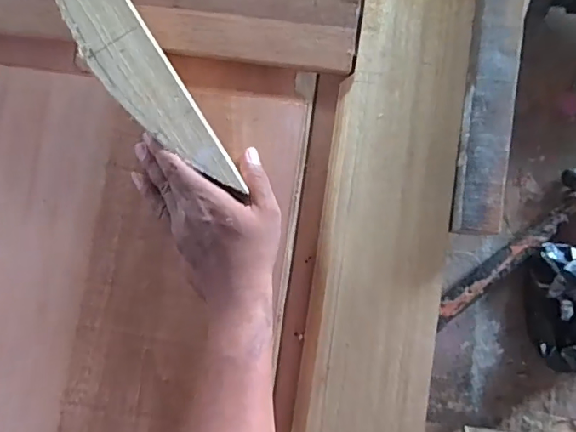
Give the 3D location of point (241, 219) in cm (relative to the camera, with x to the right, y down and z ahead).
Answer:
(-4.2, 0.3, 43.9)

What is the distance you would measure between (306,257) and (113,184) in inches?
8.17

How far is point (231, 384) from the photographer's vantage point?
407mm

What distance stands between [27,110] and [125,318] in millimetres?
235

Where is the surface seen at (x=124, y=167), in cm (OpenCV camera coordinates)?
(-16.6, -5.0, 49.2)

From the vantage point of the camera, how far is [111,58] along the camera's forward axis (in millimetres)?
449

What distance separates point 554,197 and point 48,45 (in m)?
0.58

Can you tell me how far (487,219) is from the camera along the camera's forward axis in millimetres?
454

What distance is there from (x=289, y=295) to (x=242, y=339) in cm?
9.0

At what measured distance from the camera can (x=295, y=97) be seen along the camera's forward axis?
19.59 inches

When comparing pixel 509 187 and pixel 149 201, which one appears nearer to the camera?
pixel 149 201

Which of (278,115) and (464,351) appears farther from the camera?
(464,351)

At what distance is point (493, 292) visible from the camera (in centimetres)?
57.6

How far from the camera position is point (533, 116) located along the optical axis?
58.5 cm

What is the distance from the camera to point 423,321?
476mm

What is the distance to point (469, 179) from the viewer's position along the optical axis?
1.494 feet

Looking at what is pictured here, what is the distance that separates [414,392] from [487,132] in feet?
0.82

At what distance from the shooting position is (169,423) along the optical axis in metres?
0.49

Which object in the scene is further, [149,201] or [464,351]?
[464,351]

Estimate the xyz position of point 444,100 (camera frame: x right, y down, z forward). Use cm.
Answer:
(15.3, -11.4, 48.4)

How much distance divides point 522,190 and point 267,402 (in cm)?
37.5
